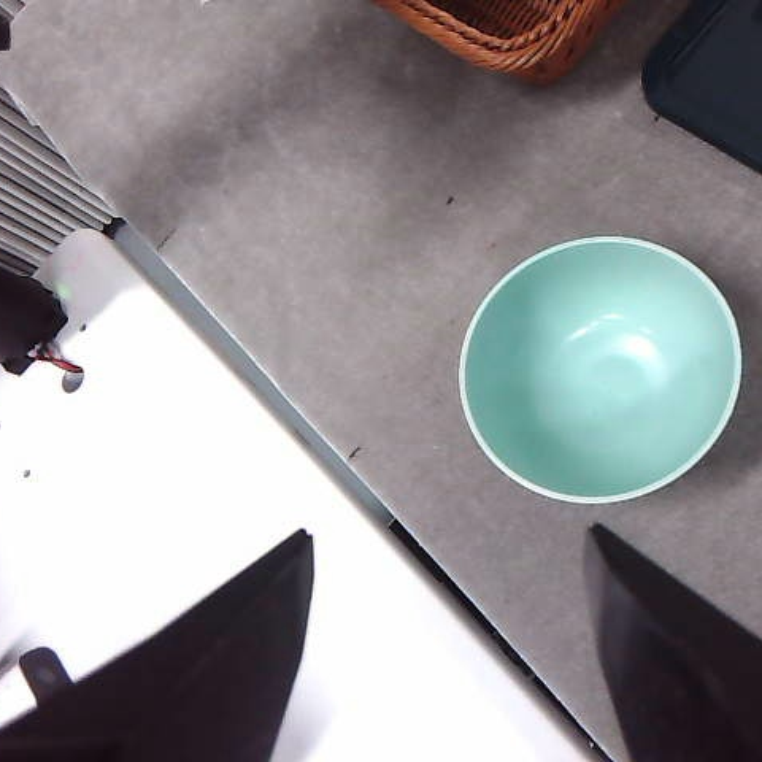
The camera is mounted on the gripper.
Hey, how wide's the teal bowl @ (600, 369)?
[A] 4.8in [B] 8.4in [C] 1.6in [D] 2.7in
[A] 4.8in

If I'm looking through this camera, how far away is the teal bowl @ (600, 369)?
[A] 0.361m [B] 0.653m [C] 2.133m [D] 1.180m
[A] 0.361m

